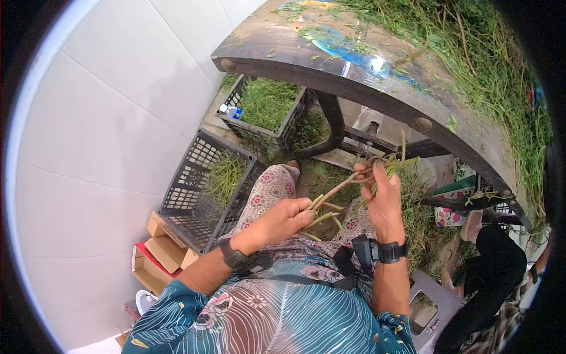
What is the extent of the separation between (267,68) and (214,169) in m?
0.844

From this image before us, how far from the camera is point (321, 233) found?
903 millimetres

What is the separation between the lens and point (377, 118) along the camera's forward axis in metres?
0.494

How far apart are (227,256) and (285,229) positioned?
10.6 centimetres

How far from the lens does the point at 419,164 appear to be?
876 mm

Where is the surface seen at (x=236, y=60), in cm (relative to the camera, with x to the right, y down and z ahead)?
(-7.6, -20.1, 24.2)

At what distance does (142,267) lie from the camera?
0.835 meters

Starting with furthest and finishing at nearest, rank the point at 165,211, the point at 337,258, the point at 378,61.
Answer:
1. the point at 165,211
2. the point at 337,258
3. the point at 378,61

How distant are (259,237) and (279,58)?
273mm

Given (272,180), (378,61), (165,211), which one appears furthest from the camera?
(165,211)

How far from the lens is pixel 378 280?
0.259 meters

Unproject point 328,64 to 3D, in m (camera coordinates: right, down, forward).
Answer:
(0.064, -0.166, 0.210)

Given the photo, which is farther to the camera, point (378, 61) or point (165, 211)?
point (165, 211)

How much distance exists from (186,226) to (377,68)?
0.972 meters

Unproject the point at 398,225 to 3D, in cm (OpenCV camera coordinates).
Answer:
(18.7, 6.9, 24.2)

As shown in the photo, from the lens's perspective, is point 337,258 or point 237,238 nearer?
point 237,238

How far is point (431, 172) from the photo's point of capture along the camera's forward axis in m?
0.847

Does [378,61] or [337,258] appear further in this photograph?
[337,258]

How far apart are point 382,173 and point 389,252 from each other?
133mm

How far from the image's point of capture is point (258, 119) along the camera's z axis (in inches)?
29.89

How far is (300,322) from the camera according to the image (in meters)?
0.189

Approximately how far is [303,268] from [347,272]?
0.104 m

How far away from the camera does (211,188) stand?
99.2cm
